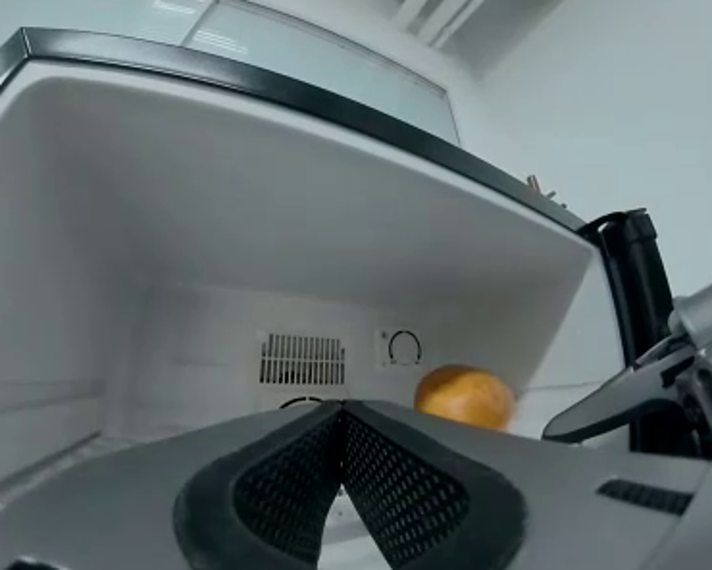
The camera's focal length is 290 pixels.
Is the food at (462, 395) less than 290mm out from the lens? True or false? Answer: true
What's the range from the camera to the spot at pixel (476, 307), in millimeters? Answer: 306mm
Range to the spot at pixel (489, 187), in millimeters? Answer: 144mm
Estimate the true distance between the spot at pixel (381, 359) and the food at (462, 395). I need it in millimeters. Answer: 142mm
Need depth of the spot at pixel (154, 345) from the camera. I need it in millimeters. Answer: 218mm
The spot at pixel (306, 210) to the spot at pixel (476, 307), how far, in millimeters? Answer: 233mm
